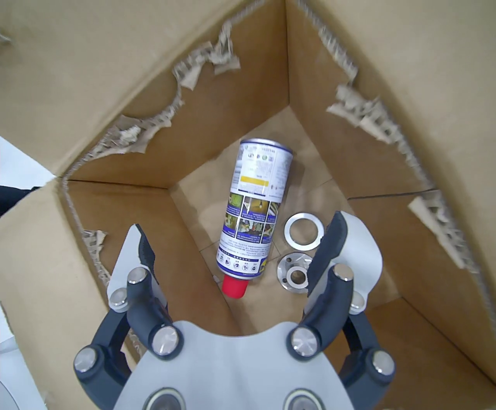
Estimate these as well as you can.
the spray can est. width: 6 centimetres
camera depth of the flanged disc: 26 centimetres
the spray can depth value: 21 centimetres
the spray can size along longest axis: 20 centimetres
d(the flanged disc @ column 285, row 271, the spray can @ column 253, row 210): 11 centimetres
